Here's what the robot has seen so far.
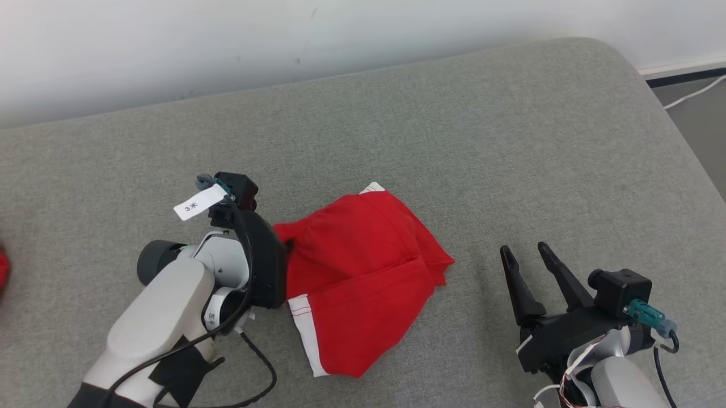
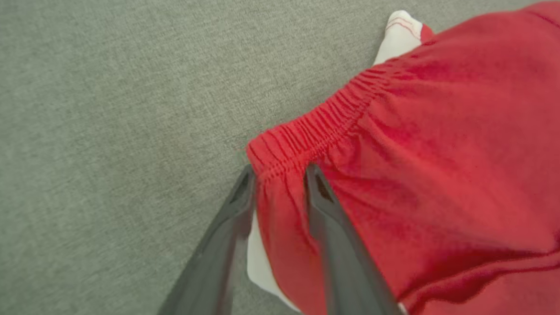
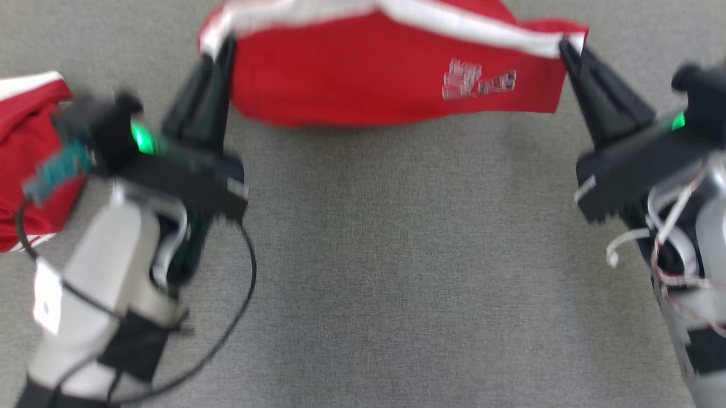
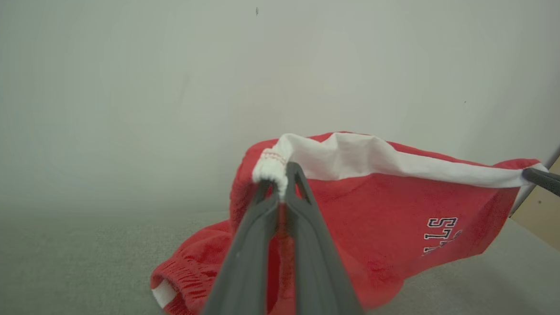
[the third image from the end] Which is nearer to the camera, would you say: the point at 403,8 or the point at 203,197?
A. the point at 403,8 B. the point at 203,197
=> B
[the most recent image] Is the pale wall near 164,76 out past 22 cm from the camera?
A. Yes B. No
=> A
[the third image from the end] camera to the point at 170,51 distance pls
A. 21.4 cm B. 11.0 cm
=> B
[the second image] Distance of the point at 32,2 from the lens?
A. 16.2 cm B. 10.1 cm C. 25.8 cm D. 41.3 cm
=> B
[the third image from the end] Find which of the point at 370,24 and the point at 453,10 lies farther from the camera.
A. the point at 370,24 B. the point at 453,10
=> B
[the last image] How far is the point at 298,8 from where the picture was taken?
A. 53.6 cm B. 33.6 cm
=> B
